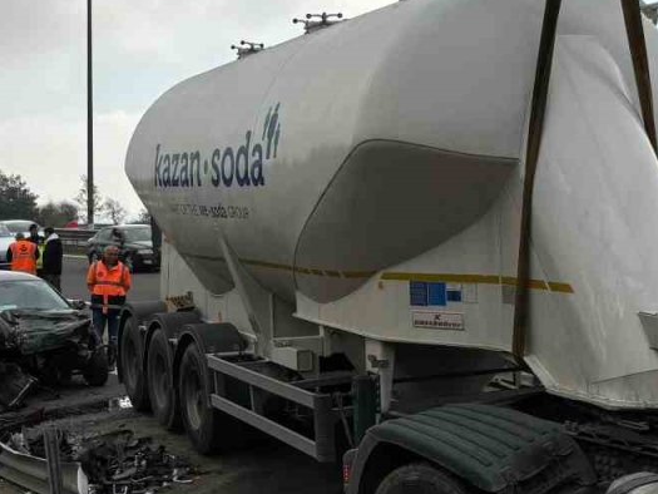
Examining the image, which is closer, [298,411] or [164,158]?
[298,411]

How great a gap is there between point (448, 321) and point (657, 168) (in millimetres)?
1449

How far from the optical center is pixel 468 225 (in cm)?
579

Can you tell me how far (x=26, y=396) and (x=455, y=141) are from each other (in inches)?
296

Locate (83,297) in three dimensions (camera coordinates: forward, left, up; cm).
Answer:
(2328, 557, -115)

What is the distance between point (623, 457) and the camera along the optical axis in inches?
190

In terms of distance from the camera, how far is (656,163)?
210 inches

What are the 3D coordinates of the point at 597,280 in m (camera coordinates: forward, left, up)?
(5.00, -1.30, -0.16)

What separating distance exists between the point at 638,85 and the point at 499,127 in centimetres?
87

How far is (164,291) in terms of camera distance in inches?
416

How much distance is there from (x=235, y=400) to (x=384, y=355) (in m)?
2.47

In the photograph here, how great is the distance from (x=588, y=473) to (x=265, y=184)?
3.19 meters

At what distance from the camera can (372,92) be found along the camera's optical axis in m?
5.64

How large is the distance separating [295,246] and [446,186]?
1.48 metres

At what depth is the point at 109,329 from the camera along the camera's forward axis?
13.3 m

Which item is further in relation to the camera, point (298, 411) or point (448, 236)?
point (298, 411)

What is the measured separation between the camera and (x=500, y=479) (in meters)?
4.49

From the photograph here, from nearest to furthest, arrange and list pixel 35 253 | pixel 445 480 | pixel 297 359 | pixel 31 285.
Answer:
pixel 445 480
pixel 297 359
pixel 31 285
pixel 35 253

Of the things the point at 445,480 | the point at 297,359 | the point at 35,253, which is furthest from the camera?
the point at 35,253

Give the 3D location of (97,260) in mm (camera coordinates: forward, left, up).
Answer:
(13764, 3107, -175)

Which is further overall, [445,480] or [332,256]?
[332,256]

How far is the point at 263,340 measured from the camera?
8.19 metres

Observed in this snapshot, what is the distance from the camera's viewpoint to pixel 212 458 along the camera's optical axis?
893 centimetres
